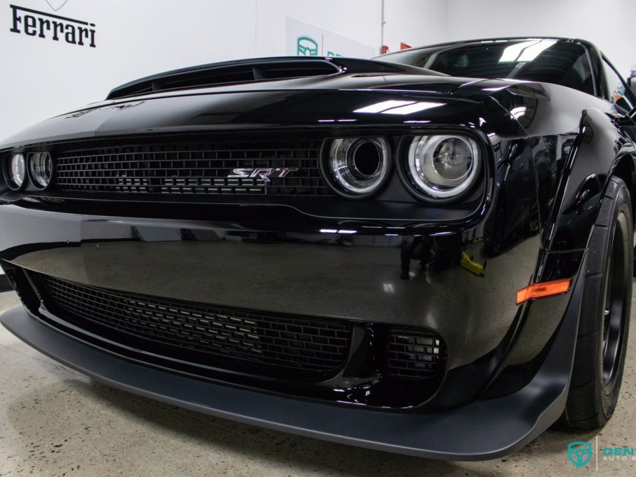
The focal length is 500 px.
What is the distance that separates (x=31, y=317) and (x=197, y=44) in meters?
2.81

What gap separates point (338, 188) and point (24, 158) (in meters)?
1.02

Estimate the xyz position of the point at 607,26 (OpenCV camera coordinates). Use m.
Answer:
(4.24, -3.12, 7.39)

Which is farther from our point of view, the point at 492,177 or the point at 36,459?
the point at 36,459

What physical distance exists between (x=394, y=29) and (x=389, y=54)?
4502 mm

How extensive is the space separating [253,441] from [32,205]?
2.75 feet

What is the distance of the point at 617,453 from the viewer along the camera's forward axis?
1161 mm

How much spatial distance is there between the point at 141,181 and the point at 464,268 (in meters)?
0.73

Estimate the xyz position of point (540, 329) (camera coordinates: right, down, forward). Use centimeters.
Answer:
(43, 17, 97)

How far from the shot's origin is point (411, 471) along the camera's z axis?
107cm

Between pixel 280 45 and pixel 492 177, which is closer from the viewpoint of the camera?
pixel 492 177

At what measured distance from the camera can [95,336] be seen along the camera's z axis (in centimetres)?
130

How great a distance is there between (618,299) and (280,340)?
99 centimetres

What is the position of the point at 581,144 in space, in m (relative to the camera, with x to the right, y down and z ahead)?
(0.55, -0.20, 1.06)

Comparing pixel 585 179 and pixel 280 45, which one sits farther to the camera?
pixel 280 45

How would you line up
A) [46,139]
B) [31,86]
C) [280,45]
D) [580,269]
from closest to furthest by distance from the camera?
1. [580,269]
2. [46,139]
3. [31,86]
4. [280,45]

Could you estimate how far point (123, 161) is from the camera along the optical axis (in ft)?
3.79

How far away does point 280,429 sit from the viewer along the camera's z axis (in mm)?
922

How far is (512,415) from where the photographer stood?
0.89 m

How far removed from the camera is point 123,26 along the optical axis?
130 inches

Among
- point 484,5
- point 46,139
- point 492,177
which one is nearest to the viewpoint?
point 492,177

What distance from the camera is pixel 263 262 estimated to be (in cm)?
91

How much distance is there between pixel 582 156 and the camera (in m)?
1.04
